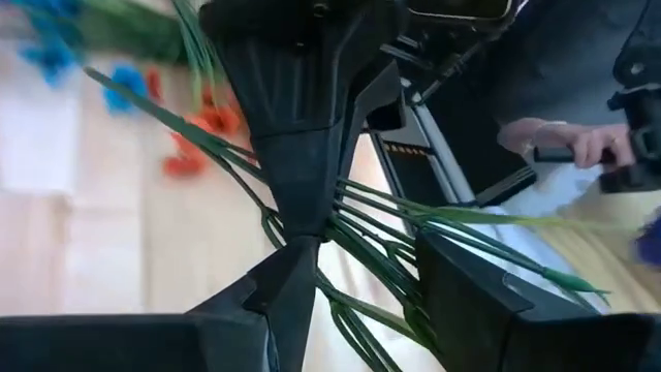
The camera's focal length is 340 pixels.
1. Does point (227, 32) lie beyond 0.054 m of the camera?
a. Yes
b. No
a
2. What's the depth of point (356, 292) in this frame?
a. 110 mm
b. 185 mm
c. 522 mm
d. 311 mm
d
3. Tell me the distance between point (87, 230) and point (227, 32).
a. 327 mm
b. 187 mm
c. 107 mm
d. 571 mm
b
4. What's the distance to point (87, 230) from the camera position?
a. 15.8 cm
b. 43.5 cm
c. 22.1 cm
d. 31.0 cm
c
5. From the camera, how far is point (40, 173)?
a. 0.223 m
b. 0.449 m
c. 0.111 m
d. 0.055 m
a
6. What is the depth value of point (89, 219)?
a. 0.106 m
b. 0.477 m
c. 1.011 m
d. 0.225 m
d
